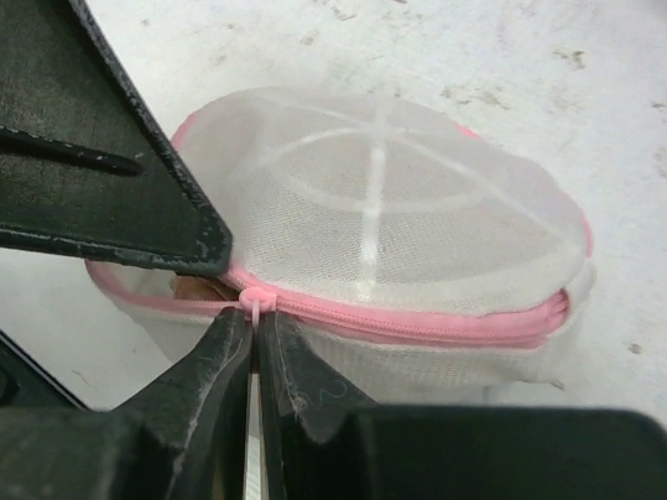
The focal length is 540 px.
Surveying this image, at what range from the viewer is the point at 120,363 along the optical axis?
307mm

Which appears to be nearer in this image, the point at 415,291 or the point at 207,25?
the point at 415,291

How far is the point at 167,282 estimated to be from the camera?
165 mm

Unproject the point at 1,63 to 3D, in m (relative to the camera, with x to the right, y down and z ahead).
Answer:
(-0.073, -0.041, 0.109)

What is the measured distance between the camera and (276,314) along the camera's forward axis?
5.27 inches

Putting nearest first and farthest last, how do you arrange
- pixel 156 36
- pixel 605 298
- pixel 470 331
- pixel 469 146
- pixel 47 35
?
pixel 47 35 → pixel 470 331 → pixel 469 146 → pixel 605 298 → pixel 156 36

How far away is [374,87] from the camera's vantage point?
36.9 cm

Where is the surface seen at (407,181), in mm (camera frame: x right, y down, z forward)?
(23, -22, 173)

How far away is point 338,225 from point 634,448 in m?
0.128

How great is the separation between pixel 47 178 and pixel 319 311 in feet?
0.246

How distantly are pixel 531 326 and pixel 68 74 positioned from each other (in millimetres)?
135

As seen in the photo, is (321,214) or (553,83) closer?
(321,214)

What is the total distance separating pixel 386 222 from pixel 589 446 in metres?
0.130

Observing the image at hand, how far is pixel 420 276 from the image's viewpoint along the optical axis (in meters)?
0.156

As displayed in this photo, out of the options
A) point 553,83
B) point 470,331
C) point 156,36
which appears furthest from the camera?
point 156,36

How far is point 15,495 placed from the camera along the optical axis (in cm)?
2.8

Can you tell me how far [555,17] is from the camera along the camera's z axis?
1.246ft

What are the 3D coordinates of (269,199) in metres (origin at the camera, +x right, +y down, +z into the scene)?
(-0.020, -0.015, 0.164)

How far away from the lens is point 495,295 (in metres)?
0.156

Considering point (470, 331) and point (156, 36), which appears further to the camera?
point (156, 36)

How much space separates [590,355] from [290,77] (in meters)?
0.254

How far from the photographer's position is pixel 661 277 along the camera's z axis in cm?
30.8

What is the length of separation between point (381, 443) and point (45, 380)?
13.07 inches
